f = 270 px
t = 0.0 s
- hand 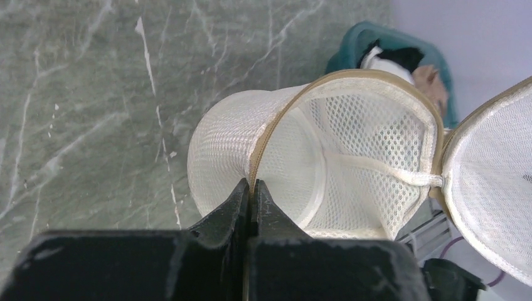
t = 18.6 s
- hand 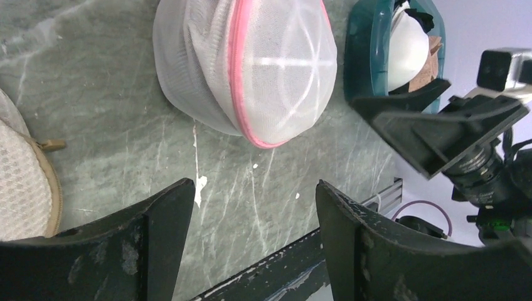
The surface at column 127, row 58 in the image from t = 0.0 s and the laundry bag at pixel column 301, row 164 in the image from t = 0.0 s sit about 0.251 meters from each other.
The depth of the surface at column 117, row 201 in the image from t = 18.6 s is 0.231 meters.
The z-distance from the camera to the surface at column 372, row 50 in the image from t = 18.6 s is 0.401 meters.
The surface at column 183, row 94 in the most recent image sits 0.217 meters from the camera.
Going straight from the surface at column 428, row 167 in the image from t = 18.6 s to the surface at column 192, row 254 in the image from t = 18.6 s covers 0.257 meters.
